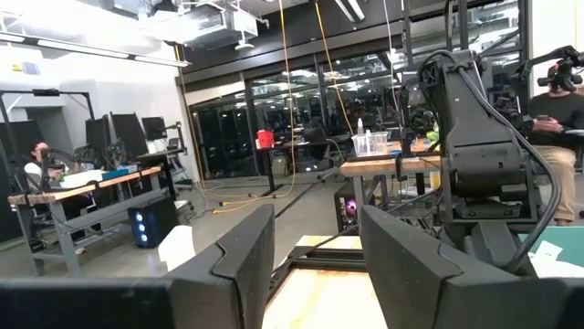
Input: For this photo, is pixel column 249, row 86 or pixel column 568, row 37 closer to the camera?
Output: pixel column 568, row 37
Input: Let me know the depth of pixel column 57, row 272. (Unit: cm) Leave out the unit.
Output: 287
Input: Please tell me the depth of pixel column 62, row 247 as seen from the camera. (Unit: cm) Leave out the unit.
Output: 270
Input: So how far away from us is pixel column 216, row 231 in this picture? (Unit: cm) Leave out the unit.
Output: 346
